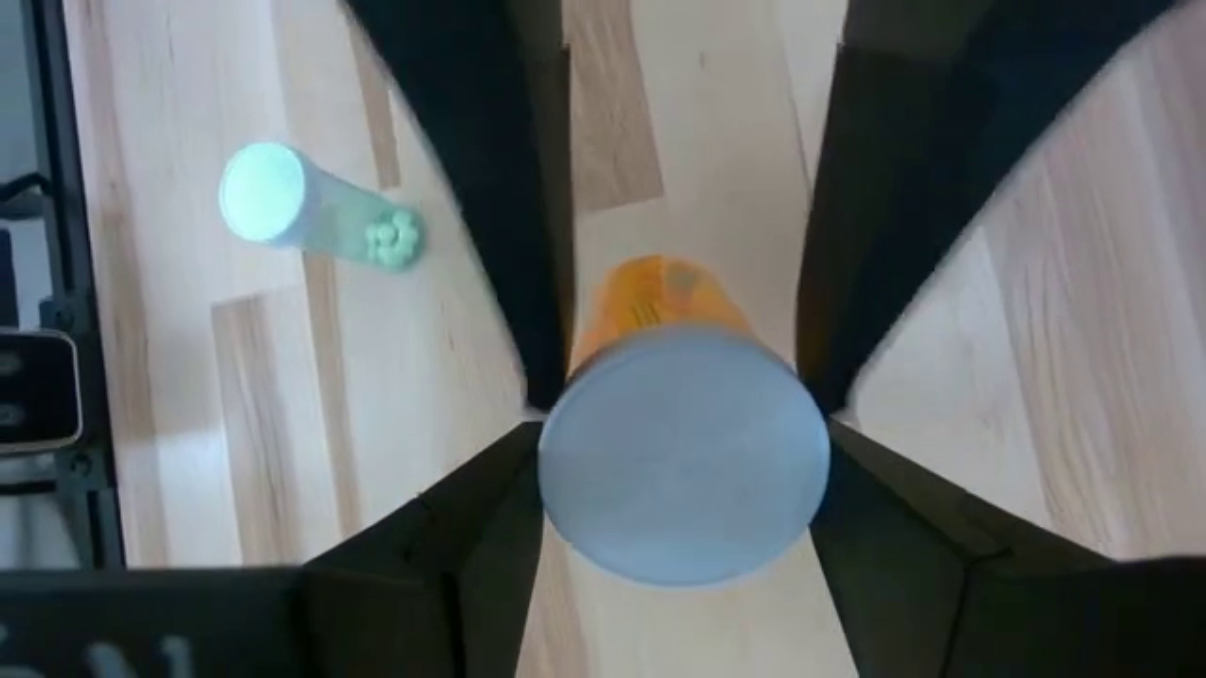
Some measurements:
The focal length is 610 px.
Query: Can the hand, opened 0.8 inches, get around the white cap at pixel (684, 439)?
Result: no
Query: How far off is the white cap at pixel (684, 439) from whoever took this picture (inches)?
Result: Estimated at 3.6 inches.
